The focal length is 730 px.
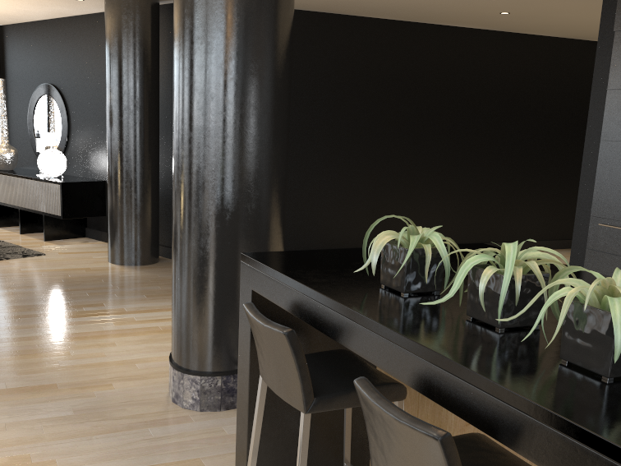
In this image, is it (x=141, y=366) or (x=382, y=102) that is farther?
(x=382, y=102)

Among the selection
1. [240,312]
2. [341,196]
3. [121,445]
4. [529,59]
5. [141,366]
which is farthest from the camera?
[529,59]

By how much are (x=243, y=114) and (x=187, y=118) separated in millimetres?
285

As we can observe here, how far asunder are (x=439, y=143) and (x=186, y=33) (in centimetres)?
573

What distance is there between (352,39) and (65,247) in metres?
4.10

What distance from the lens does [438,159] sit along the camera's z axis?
29.5 ft

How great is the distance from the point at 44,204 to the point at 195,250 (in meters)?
5.64

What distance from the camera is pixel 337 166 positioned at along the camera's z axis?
840cm

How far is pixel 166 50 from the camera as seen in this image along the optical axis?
788 cm

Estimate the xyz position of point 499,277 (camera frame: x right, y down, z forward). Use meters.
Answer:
(0.49, 0.12, 1.88)

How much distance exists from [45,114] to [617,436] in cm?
956

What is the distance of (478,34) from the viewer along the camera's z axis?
29.4ft

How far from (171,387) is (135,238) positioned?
382 centimetres

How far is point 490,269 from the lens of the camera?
1.91 meters

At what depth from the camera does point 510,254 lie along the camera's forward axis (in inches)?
72.6

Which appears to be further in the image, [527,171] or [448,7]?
[527,171]

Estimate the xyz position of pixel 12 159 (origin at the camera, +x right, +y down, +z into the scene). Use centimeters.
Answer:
(-404, -99, 976)

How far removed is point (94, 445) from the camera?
344 cm

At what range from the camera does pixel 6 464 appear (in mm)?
3189

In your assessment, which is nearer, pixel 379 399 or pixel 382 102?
pixel 379 399

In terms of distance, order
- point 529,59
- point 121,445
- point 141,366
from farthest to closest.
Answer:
point 529,59
point 141,366
point 121,445

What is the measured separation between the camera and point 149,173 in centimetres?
761

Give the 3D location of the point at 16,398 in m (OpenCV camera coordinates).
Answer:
(-1.65, 0.93, 3.95)
